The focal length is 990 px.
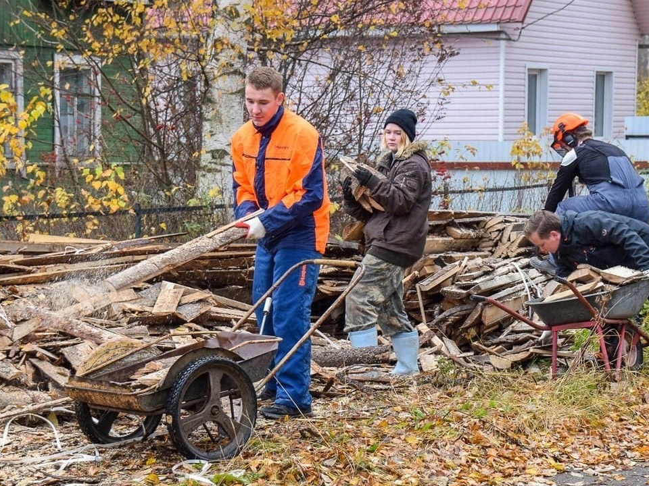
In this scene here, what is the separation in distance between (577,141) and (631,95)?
22.2 m

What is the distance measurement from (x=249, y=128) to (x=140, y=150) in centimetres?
733

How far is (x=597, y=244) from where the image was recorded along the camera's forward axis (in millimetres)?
7638

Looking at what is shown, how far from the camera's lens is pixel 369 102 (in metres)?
14.3

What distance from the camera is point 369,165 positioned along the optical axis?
814 centimetres

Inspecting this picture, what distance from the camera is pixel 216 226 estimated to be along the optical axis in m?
11.6

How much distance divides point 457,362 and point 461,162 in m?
14.6

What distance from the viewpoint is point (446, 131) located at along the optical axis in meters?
25.4

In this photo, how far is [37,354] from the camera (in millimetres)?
7117

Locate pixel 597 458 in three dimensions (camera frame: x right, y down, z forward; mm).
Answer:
(1658, 1310, 5974)

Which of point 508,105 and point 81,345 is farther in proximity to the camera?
point 508,105

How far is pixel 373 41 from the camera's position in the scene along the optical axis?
14.6 metres

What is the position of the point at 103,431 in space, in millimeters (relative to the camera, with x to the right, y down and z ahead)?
(-1307, 1116, 5866)

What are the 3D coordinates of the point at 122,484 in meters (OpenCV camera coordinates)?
(-1.05, 1.26, 5.17)

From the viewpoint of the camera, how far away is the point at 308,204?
6311 mm

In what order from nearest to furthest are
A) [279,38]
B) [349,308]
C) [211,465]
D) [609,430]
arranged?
[211,465] → [609,430] → [349,308] → [279,38]

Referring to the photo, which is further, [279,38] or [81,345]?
[279,38]

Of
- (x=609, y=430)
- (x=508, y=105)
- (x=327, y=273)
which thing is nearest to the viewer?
(x=609, y=430)

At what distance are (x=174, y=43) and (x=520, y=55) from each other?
48.7ft

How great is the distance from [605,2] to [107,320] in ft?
77.3

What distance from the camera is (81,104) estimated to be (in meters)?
16.3

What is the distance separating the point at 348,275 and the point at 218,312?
1.84 m
